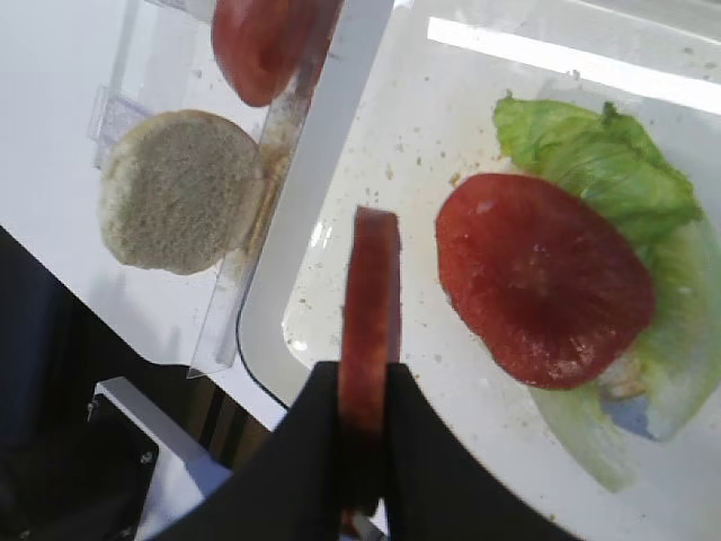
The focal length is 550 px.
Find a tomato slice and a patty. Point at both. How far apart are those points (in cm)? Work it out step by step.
Tomato slice: pixel (543, 295), depth: about 18.6 cm
Patty: pixel (371, 295), depth: about 10.0 cm
Difference in the image plane: about 6.0 cm
Depth difference = 18.6 - 10.0 = 8.6 cm
Straight-line distance = sqrt(difference in the image plane^2 + depth difference^2) = sqrt(6.0^2 + 8.6^2) = 10.5 cm
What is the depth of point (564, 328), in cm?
18.3
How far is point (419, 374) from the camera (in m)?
0.25
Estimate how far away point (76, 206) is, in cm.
40.9
